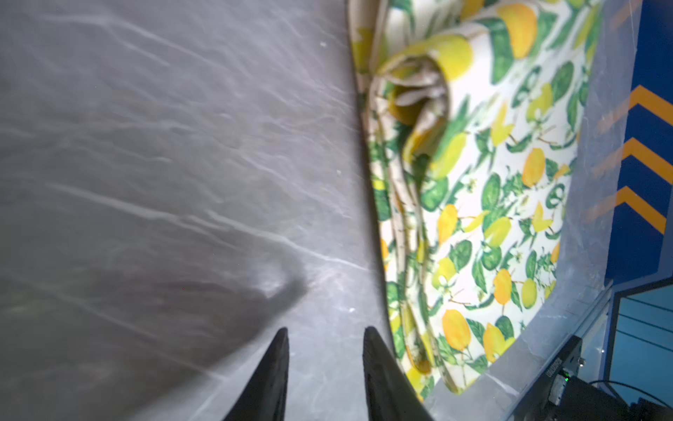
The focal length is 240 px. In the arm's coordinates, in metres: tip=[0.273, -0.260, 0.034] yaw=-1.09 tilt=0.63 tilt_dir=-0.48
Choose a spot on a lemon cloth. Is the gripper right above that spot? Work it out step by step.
Lemon cloth: at (473, 73)
Where the gripper would land: (301, 314)
Gap right in the picture ≈ 0.042 m
Gap up in the picture ≈ 0.094 m
Picture right, in the arm's axes = (cos(yaw), sin(yaw)) = (cos(-1.09), sin(-1.09)) = (0.462, -0.887)
Picture up, in the arm's axes = (-sin(yaw), cos(yaw)) = (0.887, 0.462)
Move = gap right × picture right + gap up × picture up = 0.042 × (0.462, -0.887) + 0.094 × (0.887, 0.462) = (0.103, 0.006) m
Goal = tip + move = (0.273, -0.260) + (0.103, 0.006) = (0.376, -0.254) m
Distance to move = √(0.103² + 0.006²) = 0.103 m
Lined up (within 0.02 m)? 0.103 ≥ 0.02, so no
